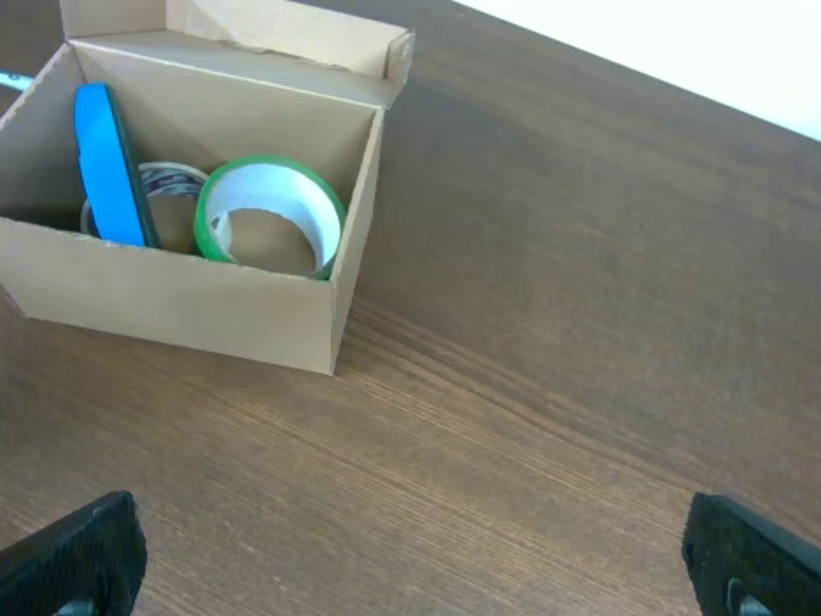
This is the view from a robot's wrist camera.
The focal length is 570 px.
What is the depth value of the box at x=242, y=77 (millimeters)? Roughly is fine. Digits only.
338
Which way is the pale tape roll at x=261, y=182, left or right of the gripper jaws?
left
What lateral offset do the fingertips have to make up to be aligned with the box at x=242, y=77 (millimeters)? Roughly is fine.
left by 107
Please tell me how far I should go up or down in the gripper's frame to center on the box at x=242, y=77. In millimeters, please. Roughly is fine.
up by 59
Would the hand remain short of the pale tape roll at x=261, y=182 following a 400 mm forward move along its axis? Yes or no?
No
